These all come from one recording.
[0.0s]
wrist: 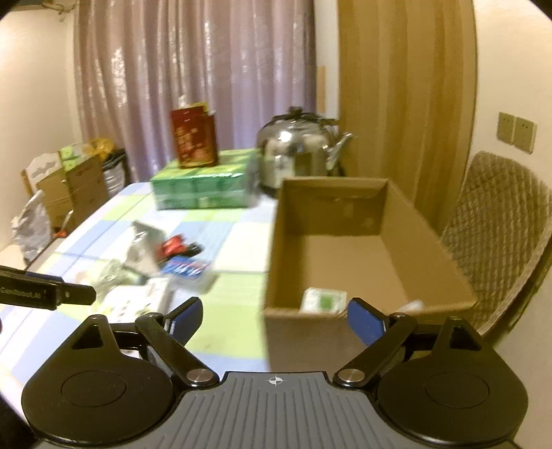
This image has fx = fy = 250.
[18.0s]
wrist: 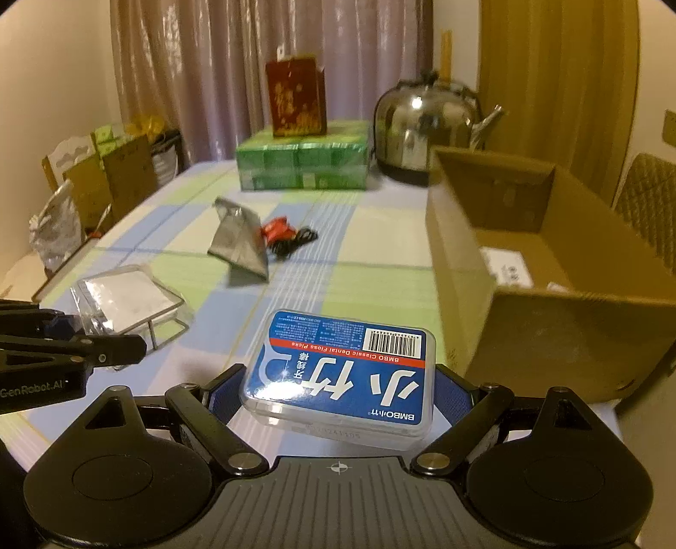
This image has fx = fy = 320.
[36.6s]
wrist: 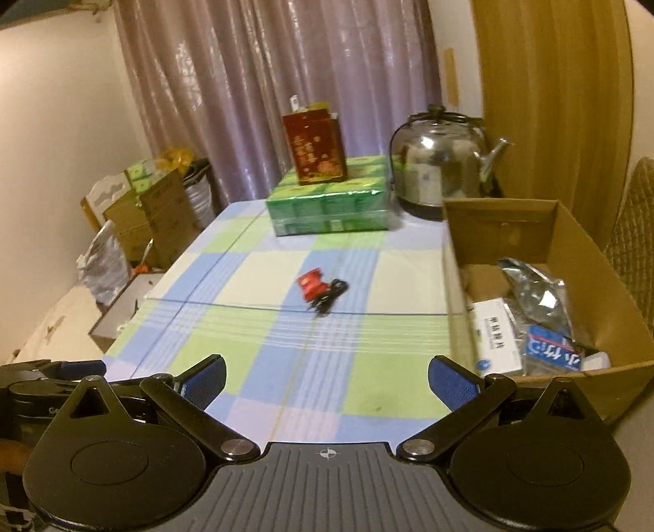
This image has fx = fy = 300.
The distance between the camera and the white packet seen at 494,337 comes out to 31.1 cm.
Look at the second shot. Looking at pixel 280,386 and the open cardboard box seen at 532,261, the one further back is the open cardboard box seen at 532,261.
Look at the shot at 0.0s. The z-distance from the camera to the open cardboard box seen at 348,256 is 47.5 cm.
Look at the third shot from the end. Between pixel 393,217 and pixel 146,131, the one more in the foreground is pixel 393,217.
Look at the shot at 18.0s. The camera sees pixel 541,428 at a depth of 6.0 cm.
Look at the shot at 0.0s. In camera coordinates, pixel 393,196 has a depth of 43.0 cm.
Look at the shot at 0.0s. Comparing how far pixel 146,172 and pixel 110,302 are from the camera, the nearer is pixel 110,302.
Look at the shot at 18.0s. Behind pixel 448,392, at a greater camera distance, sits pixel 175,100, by 132.6 cm.
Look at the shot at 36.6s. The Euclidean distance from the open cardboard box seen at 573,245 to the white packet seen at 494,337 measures 21.7 cm.
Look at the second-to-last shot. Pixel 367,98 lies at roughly 138.9 cm from the camera.
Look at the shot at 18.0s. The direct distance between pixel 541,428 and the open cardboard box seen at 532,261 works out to 42.8 cm.
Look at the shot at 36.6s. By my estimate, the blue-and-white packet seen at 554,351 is 26.5 cm from the camera.
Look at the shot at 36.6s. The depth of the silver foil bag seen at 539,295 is 32.4 cm.
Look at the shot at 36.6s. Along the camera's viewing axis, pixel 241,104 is 147.6 cm out.
